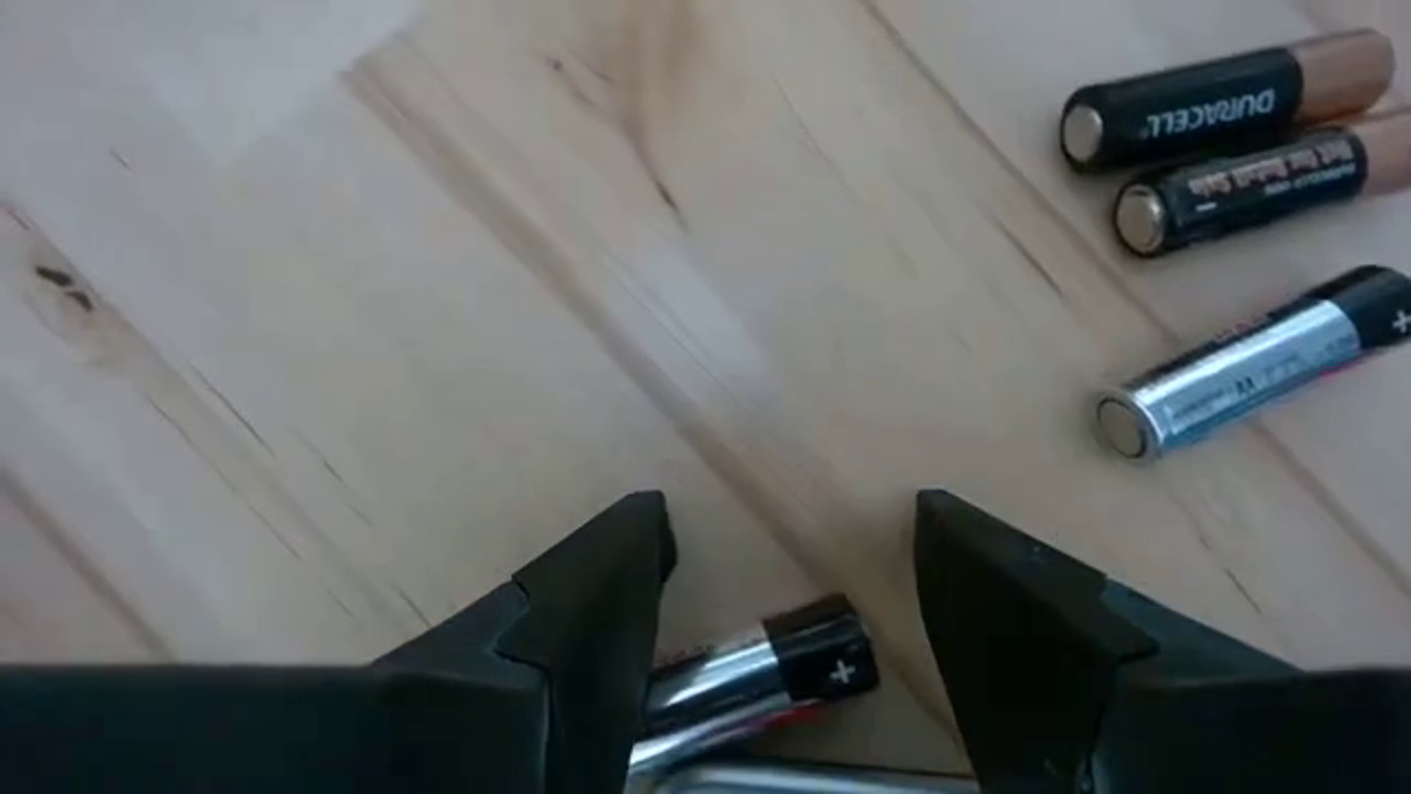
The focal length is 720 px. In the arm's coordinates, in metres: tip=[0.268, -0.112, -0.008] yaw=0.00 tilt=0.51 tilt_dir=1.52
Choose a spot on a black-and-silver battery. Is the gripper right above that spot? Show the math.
Black-and-silver battery: pixel (1350, 318)
Going straight down, the gripper lands at: (786, 521)
Offset right in the image ≈ 0.082 m
Offset up in the image ≈ 0.029 m
Image right, in the arm's axes = (cos(yaw), sin(yaw)) = (cos(0.00), sin(0.00)) = (1.000, 0.000)
Image up, in the arm's axes = (-sin(yaw), cos(yaw)) = (0.000, 1.000)
Move = offset right · image right + offset up · image up = 0.082 · (1.000, 0.000) + 0.029 · (0.000, 1.000) = (0.082, 0.029) m
Target = tip + move = (0.268, -0.112) + (0.082, 0.029) = (0.350, -0.083) m
Distance to move = √(0.082² + 0.029²) = 0.087 m
Lined up (within 0.02 m)? 0.087 ≥ 0.02, so no
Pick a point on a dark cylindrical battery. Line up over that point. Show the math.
Dark cylindrical battery: pixel (1154, 117)
Going straight down, the gripper lands at: (786, 521)
Offset right in the image ≈ 0.054 m
Offset up in the image ≈ 0.060 m
Image right, in the arm's axes = (cos(yaw), sin(yaw)) = (cos(0.00), sin(0.00)) = (1.000, 0.000)
Image up, in the arm's axes = (-sin(yaw), cos(yaw)) = (0.000, 1.000)
Move = offset right · image right + offset up · image up = 0.054 · (1.000, 0.000) + 0.060 · (0.000, 1.000) = (0.054, 0.060) m
Target = tip + move = (0.268, -0.112) + (0.054, 0.060) = (0.322, -0.052) m
Distance to move = √(0.054² + 0.060²) = 0.081 m
Lined up before the move (within 0.02 m)? 0.081 ≥ 0.02, so no
